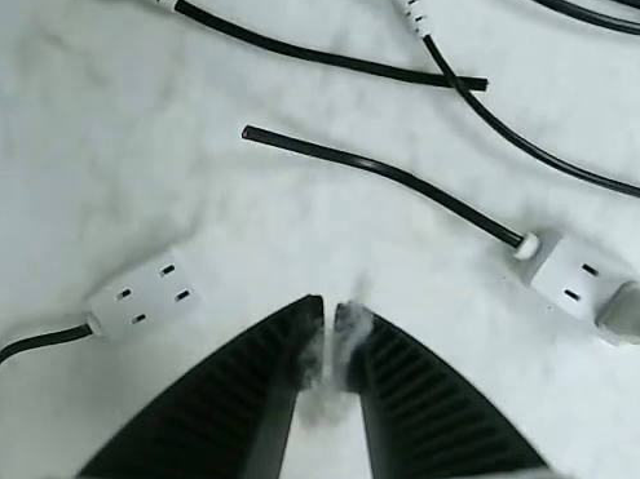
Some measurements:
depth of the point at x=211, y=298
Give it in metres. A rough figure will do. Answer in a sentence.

Looking through the camera, the point at x=211, y=298 is about 0.26 m away.

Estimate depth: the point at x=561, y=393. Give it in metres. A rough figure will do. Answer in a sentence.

Seen from the camera, the point at x=561, y=393 lies at a depth of 0.25 m.

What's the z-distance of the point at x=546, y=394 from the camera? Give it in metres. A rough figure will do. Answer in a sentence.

The depth of the point at x=546, y=394 is 0.25 m.

